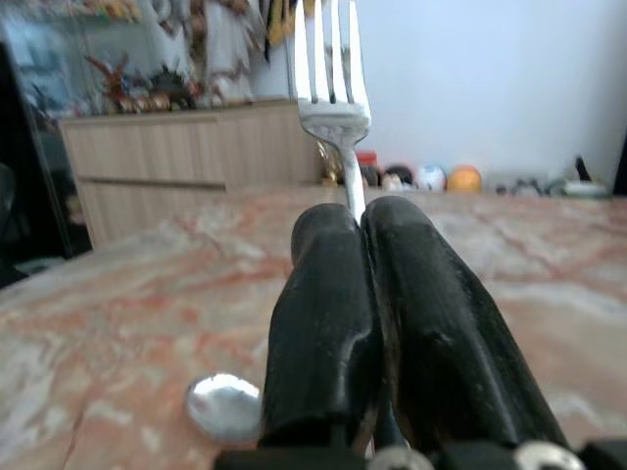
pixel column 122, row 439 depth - 23.9 centimeters
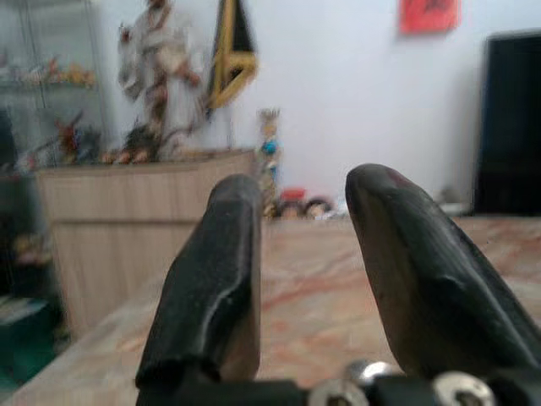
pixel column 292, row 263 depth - 62.6 centimeters
